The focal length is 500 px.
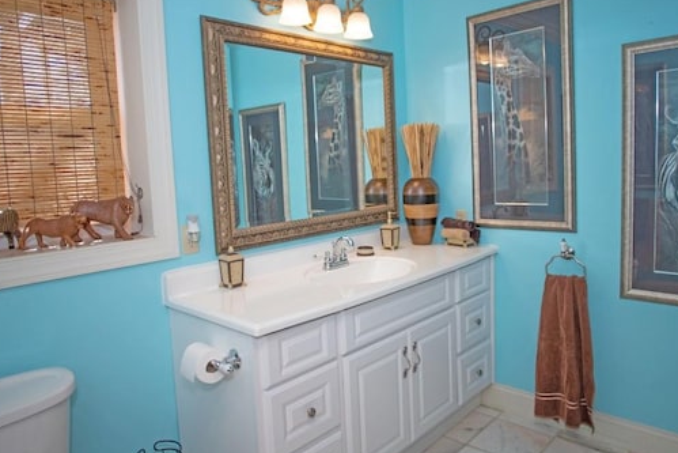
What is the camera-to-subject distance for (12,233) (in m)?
1.58

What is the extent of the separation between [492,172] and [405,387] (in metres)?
1.14

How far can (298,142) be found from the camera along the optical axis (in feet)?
7.36

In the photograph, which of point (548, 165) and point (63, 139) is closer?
point (63, 139)

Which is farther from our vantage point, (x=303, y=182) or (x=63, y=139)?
(x=303, y=182)

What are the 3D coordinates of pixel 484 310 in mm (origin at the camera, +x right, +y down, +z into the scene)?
(732, 423, 2519)

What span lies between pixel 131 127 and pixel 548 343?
199 centimetres

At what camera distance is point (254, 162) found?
2071 mm

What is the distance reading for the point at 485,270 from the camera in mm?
2500

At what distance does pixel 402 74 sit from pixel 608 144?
113cm

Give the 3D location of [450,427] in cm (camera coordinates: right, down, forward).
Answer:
(54, 97, 244)

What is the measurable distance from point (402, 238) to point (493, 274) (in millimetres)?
529

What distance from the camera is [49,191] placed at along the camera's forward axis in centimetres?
172

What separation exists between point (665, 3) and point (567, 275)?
1185 mm

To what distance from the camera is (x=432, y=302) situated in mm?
2148

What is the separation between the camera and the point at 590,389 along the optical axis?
2224 millimetres

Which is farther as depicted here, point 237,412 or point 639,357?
point 639,357

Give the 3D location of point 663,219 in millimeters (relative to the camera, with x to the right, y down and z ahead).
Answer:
(1332, -28, 2031)

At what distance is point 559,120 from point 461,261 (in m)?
0.78

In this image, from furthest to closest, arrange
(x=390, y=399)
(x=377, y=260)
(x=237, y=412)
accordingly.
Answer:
1. (x=377, y=260)
2. (x=390, y=399)
3. (x=237, y=412)

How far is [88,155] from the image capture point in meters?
1.81

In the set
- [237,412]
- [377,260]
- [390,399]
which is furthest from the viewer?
[377,260]

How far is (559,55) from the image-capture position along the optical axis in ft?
7.26
